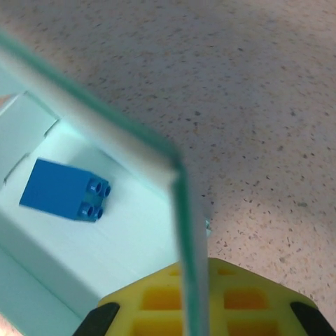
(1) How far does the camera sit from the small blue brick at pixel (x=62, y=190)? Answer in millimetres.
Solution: Somewhere near 170 millimetres.
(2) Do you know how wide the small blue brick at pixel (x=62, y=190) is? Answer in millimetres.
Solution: It's about 31 millimetres across.
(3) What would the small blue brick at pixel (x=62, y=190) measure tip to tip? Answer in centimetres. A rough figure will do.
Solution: Roughly 5 centimetres.
